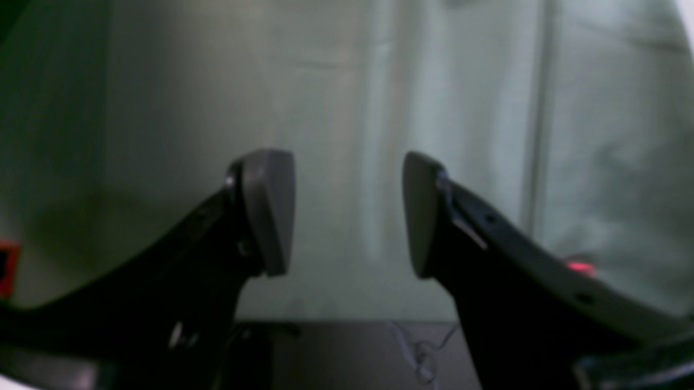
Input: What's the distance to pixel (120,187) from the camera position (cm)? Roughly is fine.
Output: 20 centimeters
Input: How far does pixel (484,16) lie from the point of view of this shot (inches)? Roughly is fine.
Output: 10 inches
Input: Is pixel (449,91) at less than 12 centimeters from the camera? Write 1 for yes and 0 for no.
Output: 0
